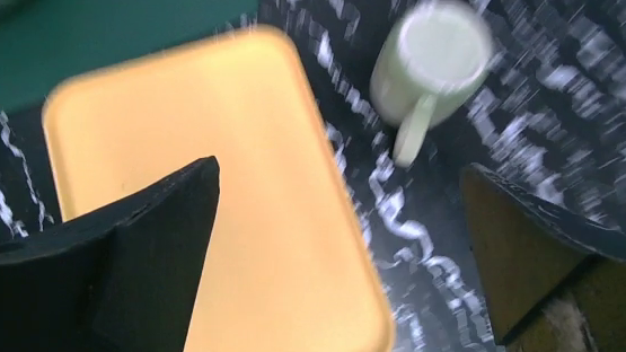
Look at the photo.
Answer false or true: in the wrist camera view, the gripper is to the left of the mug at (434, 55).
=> true
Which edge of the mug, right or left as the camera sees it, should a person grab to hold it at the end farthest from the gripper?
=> right
